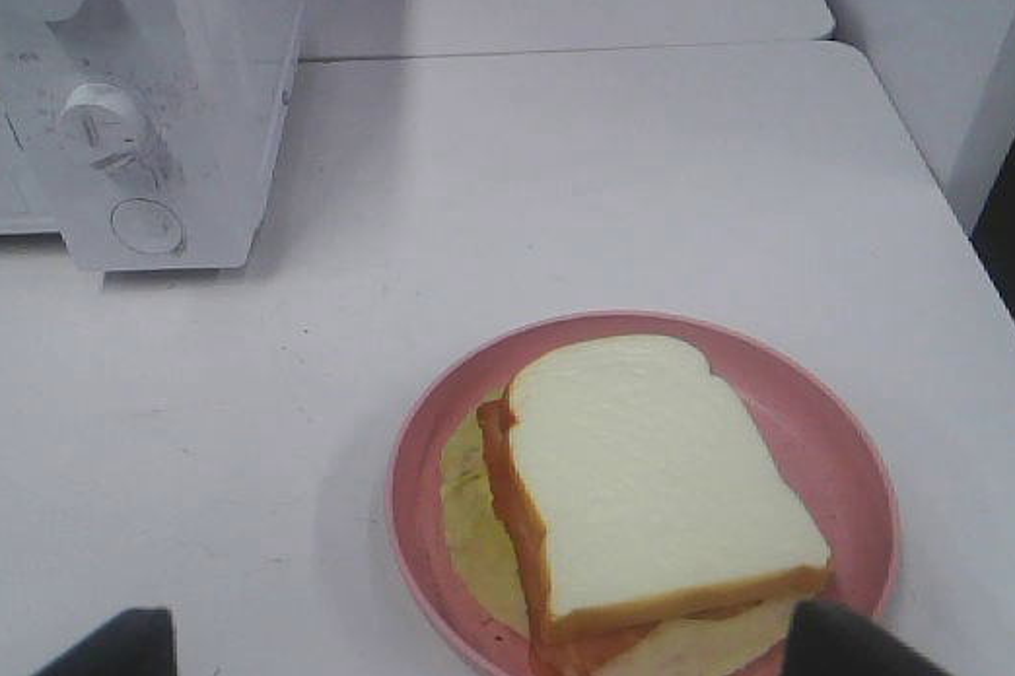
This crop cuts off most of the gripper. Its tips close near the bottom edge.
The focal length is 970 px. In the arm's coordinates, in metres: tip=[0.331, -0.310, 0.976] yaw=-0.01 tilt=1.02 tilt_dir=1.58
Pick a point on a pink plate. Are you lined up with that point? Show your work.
Pink plate: at (825, 455)
Going straight down, the gripper lands: below the picture
Error right in the picture ≈ 0.152 m
Error up in the picture ≈ 0.201 m
Picture right, in the arm's axes = (cos(yaw), sin(yaw)) = (cos(-0.01), sin(-0.01)) = (1.000, -0.010)
Picture up, in the arm's axes = (-sin(yaw), cos(yaw)) = (0.010, 1.000)
Move = error right × picture right + error up × picture up = 0.152 × (1.000, -0.010) + 0.201 × (0.010, 1.000) = (0.154, 0.199) m
Goal = tip + move = (0.331, -0.310) + (0.154, 0.199) = (0.485, -0.111) m
Distance to move = √(0.154² + 0.199²) = 0.252 m
Lined up (within 0.02 m)? 0.252 ≥ 0.02, so no
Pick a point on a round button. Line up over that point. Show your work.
Round button: at (148, 226)
Going straight down, the gripper lands: below the picture
Error right in the picture ≈ -0.169 m
Error up in the picture ≈ 0.339 m
Picture right, in the arm's axes = (cos(yaw), sin(yaw)) = (cos(-0.01), sin(-0.01)) = (1.000, -0.010)
Picture up, in the arm's axes = (-sin(yaw), cos(yaw)) = (0.010, 1.000)
Move = error right × picture right + error up × picture up = -0.169 × (1.000, -0.010) + 0.339 × (0.010, 1.000) = (-0.166, 0.341) m
Goal = tip + move = (0.331, -0.310) + (-0.166, 0.341) = (0.165, 0.031) m
Distance to move = √((-0.166)² + 0.341²) = 0.379 m
Already lined up (within 0.02 m)? 0.379 ≥ 0.02, so no
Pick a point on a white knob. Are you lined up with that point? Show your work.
White knob: at (104, 129)
Going straight down, the gripper lands: below the picture
Error right in the picture ≈ -0.168 m
Error up in the picture ≈ 0.328 m
Picture right, in the arm's axes = (cos(yaw), sin(yaw)) = (cos(-0.01), sin(-0.01)) = (1.000, -0.010)
Picture up, in the arm's axes = (-sin(yaw), cos(yaw)) = (0.010, 1.000)
Move = error right × picture right + error up × picture up = -0.168 × (1.000, -0.010) + 0.328 × (0.010, 1.000) = (-0.165, 0.330) m
Goal = tip + move = (0.331, -0.310) + (-0.165, 0.330) = (0.166, 0.020) m
Distance to move = √((-0.165)² + 0.330²) = 0.369 m
Lined up (within 0.02 m)? 0.369 ≥ 0.02, so no
